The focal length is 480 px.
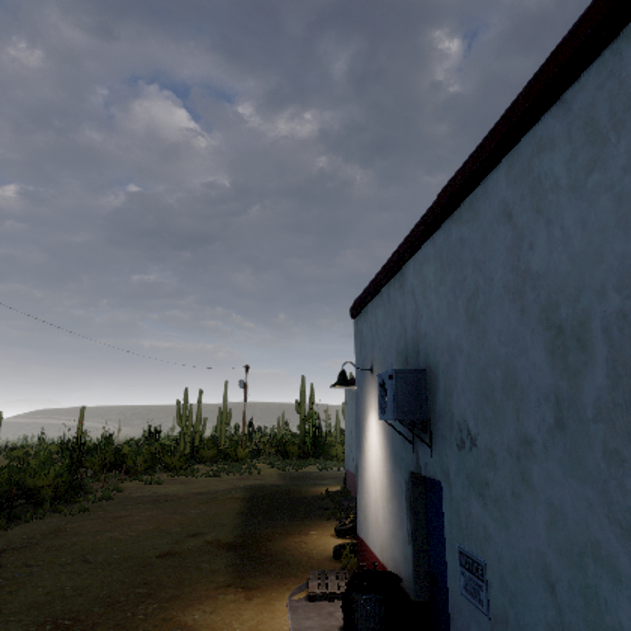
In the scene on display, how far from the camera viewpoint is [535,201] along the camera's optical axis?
3.19 m

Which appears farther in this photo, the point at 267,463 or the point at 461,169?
the point at 267,463

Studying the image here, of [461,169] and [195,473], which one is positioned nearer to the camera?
[461,169]

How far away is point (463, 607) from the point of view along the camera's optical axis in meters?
4.43

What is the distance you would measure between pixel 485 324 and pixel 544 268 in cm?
96

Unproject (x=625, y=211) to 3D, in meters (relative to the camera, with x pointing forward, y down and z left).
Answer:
(2.34, -0.54, -1.62)

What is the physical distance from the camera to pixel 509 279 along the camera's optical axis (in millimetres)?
3558

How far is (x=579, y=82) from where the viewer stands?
106 inches

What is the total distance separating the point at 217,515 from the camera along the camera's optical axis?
1599 centimetres

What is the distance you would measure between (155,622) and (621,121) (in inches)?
340

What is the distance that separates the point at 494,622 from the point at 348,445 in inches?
633

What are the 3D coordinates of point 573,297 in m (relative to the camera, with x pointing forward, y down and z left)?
(2.79, -0.12, -1.56)

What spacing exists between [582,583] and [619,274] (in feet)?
5.78

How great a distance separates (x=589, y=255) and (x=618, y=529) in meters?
1.45

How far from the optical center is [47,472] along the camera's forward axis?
831 inches

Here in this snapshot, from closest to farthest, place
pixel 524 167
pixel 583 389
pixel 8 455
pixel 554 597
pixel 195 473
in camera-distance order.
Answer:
pixel 583 389, pixel 554 597, pixel 524 167, pixel 195 473, pixel 8 455

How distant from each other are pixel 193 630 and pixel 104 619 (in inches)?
56.7

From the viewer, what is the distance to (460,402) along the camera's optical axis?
451 cm

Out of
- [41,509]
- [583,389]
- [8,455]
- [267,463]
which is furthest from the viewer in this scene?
[8,455]

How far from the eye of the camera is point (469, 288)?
4.31 m

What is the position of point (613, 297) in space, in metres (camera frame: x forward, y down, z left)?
(2.44, -0.10, -1.60)

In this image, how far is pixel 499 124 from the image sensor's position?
3.54 metres

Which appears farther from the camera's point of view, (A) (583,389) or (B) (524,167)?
(B) (524,167)
